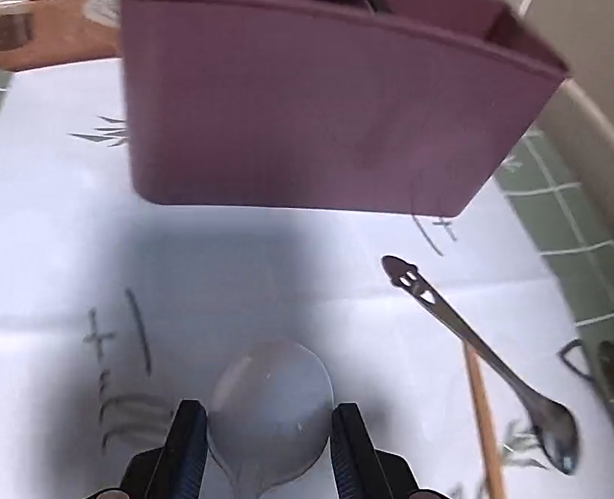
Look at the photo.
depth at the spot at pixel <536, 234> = 0.258 meters
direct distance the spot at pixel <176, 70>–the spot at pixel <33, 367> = 0.117 meters
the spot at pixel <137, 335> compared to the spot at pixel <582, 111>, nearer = The spot at pixel <137, 335>
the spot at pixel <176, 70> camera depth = 0.145 meters
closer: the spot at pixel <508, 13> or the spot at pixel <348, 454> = The spot at pixel <348, 454>
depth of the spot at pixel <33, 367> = 0.141 meters
